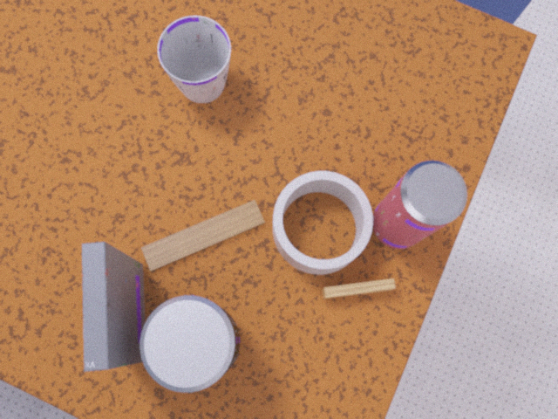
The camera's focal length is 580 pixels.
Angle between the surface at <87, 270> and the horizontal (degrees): 2
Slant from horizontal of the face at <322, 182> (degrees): 88
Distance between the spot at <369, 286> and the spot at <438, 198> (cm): 13.4
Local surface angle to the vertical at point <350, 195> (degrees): 1
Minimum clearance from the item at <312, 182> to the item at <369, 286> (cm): 1.4
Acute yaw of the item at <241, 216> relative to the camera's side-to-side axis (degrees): 24
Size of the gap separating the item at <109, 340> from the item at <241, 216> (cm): 0.5
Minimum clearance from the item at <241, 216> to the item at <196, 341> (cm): 4.5
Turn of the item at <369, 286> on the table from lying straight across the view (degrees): 7
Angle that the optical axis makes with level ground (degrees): 78
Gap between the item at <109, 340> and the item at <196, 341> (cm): 1.6
